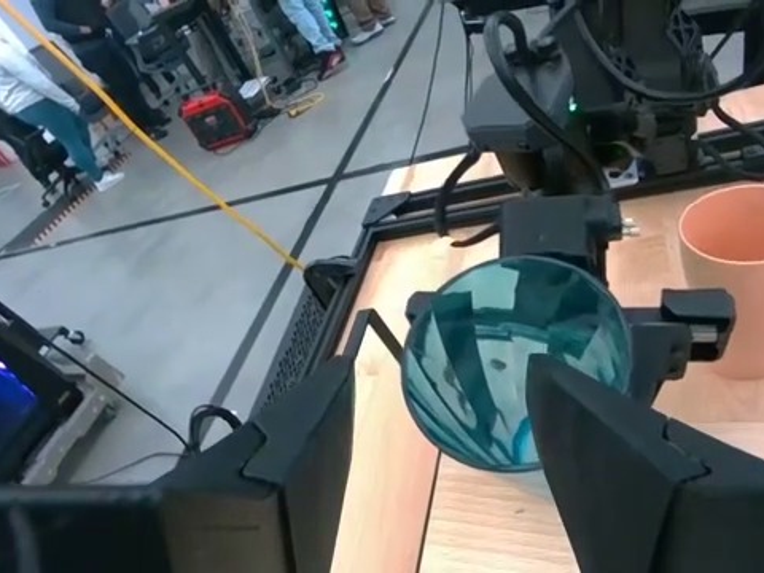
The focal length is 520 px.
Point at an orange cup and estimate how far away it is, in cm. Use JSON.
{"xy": [750, 225], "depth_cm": 36.4}
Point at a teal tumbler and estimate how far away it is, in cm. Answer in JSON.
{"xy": [524, 307], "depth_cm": 24.6}
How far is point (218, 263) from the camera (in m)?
2.723
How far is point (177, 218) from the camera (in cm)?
340.5
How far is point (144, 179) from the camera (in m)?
4.332
